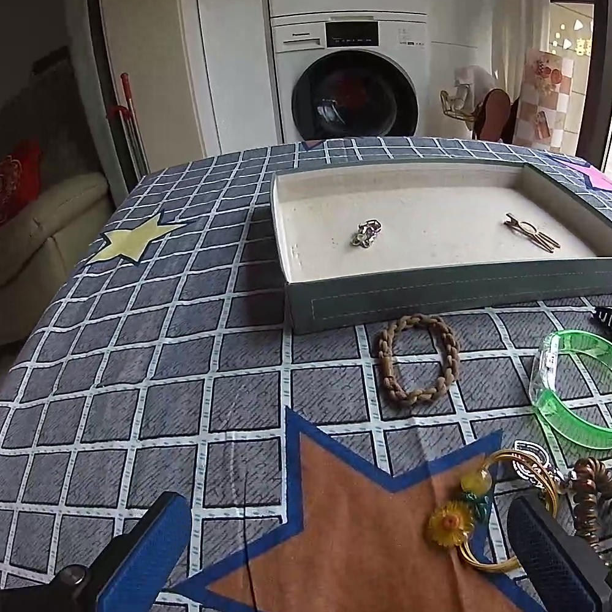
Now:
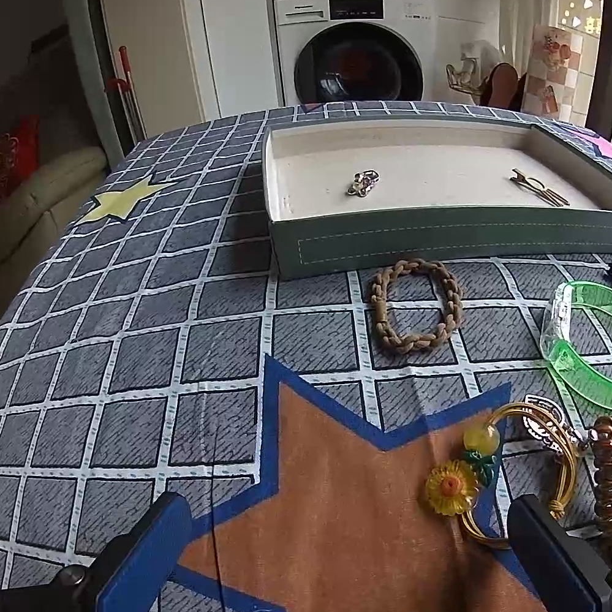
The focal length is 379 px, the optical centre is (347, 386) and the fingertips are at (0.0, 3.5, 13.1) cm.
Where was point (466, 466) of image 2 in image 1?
[463, 505]
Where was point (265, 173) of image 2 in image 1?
[274, 222]
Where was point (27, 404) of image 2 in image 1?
[56, 444]
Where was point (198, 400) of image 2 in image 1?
[227, 449]
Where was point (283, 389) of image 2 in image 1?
[303, 439]
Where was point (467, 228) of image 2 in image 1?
[464, 284]
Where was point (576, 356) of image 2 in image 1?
[560, 404]
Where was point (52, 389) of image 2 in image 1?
[82, 432]
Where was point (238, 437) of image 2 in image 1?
[265, 482]
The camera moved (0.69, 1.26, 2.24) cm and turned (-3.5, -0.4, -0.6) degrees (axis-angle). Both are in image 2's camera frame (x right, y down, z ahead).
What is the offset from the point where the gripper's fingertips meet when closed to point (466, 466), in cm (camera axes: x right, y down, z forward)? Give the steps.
Same point in image 1: (463, 505)
Lens distortion: too large to triangulate
Estimated depth ≈ 12.2 cm
Right of the camera ≈ 4.0 cm
Down from the camera ≈ 2.7 cm
From the fingertips = (right, down, depth) − fingertips = (4.0, 2.7, 12.2) − (0.0, 3.5, 13.1) = (4.0, -0.8, -0.9) cm
Would the fingertips close on that exact spot? maybe
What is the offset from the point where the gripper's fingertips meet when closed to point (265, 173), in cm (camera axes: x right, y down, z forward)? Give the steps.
Same point in image 1: (274, 222)
Lens distortion: too large to triangulate
Estimated depth ≈ 21.6 cm
Right of the camera ≈ -5.4 cm
Down from the camera ≈ -14.0 cm
From the fingertips = (right, down, depth) − fingertips = (-5.4, -14.0, 21.6) − (0.0, 3.5, 13.1) = (-5.4, -17.5, 8.5) cm
Would the fingertips close on that exact spot? no
